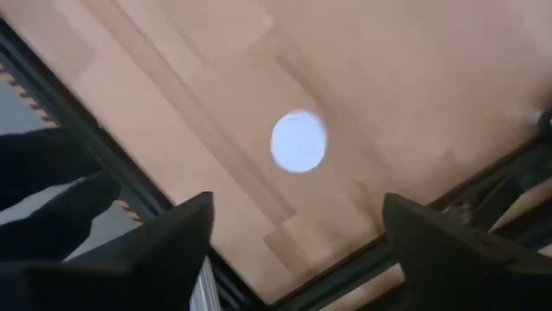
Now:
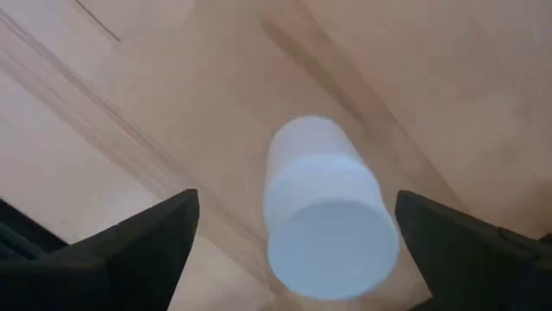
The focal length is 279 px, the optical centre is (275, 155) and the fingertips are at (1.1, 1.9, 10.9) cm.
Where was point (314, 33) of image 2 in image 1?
[305, 63]
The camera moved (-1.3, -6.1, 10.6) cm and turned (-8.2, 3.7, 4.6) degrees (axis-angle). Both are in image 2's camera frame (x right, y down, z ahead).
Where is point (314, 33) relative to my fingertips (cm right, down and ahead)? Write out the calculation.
In image 1: (305, 63)
Lens distortion: small
Without the rotation = (305, 63) rotated by (8.2, -3.7, -4.6) degrees = (279, 15)
Parallax in x = 279 - 314 = -35 px
Pixels from centre = 279 - 275 = 4 px
Depth = (focal length * move right - pixels from centre * move ahead) / parallax = (279 * (-1.3) - 4 * 10.6) / (-35) = (-362.7 - 42.4) / (-35) = -405.1 / (-35) = 11.6 cm
Right of the camera = (x - centre x) * depth / focal length = (314 - 275) * 11.6 / 279 = 1.6 cm
Down from the camera = (y - centre y) * depth / focal length = (33 - 155) * 11.6 / 279 = -5.1 cm
Offset = (right, down, depth) - fingertips = (1.6, -5.1, 11.6) - (1.1, 1.9, 10.9) = (0.5, -7.0, 0.7) cm
Between the fingers? no
